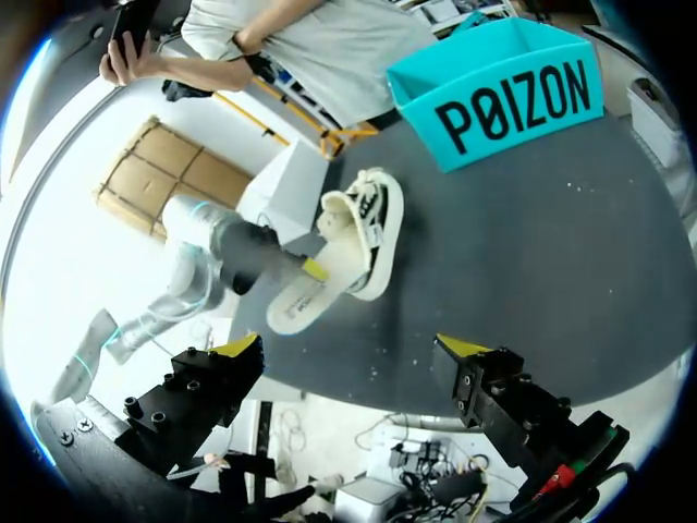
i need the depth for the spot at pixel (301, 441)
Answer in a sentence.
The depth is 1165 mm.

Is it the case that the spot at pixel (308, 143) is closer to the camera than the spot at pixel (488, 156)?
no

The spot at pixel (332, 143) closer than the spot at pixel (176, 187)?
no

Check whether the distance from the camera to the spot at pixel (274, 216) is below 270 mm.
no

